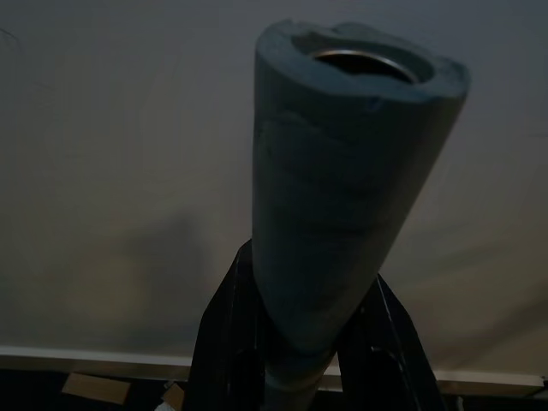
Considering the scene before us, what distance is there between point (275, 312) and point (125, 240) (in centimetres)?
34.0

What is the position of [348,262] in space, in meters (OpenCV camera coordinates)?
(0.012, 0.010, 0.058)

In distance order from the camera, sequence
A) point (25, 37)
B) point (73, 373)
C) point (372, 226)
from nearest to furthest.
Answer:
point (372, 226) → point (25, 37) → point (73, 373)

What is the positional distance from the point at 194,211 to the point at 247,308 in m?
0.28

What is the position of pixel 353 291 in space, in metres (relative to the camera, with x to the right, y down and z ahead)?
(0.014, 0.016, 0.064)

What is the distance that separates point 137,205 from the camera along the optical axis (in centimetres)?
33.8

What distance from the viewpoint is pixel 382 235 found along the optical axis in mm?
57

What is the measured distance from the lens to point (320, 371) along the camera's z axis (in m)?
0.09

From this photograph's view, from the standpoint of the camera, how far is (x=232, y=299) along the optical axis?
0.07 m

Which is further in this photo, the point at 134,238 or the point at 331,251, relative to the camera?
the point at 134,238

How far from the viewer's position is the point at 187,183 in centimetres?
31.9

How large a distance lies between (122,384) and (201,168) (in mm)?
514

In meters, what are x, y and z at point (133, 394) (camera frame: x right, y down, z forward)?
(-0.260, 0.343, 0.626)

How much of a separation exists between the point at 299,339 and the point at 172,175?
0.27 metres

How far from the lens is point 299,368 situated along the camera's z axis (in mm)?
82

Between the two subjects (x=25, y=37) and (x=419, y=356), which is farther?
(x=25, y=37)

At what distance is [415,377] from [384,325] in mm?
10

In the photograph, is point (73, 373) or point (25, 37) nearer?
point (25, 37)

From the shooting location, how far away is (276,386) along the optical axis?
92 mm

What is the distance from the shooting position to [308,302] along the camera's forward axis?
6.3cm

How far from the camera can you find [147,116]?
277mm

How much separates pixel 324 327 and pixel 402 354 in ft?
0.05

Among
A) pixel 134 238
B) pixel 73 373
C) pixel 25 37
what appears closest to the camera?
pixel 25 37
